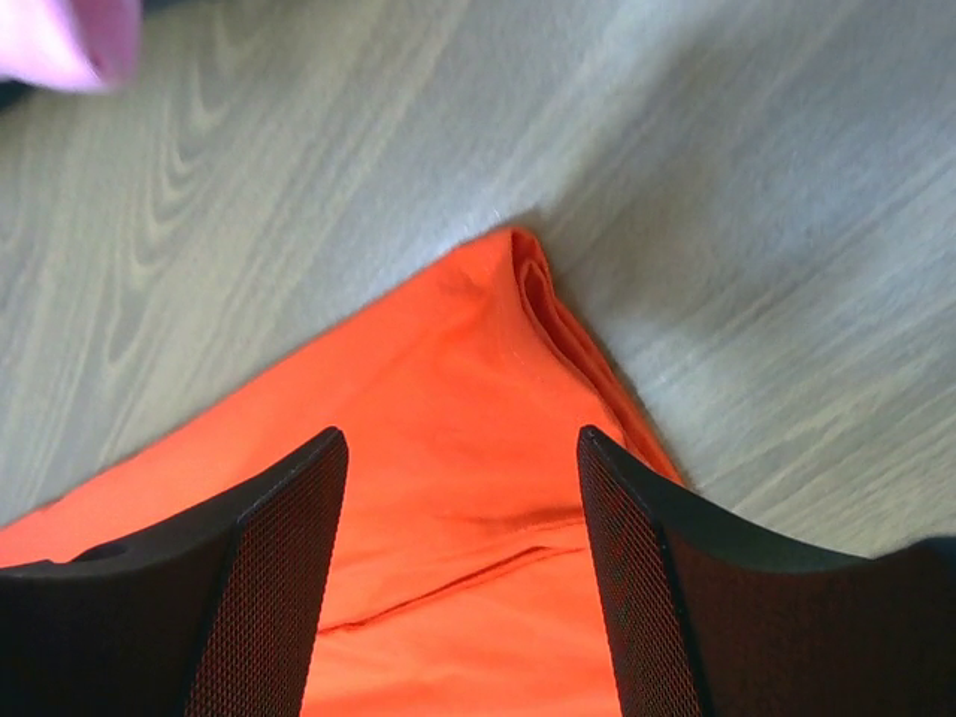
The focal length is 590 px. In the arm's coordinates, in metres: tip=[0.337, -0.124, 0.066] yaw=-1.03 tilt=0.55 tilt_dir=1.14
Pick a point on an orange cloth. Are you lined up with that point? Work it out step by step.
Orange cloth: pixel (459, 387)
Going straight down, the gripper lands at: (509, 367)
Offset right in the picture ≈ -0.019 m
Offset up in the picture ≈ -0.012 m
Picture right, in the arm's axes = (cos(yaw), sin(yaw)) = (cos(-1.03), sin(-1.03)) = (0.515, -0.857)
Picture up, in the arm's axes = (-sin(yaw), cos(yaw)) = (0.857, 0.515)
Move = offset right · picture right + offset up · picture up = -0.019 · (0.515, -0.857) + (-0.012) · (0.857, 0.515) = (-0.020, 0.010) m
Goal = tip + move = (0.337, -0.124) + (-0.020, 0.010) = (0.317, -0.114) m
Length of the move = √((-0.020)² + 0.010²) = 0.022 m
Lined up (within 0.02 m)? 0.022 ≥ 0.02, so no
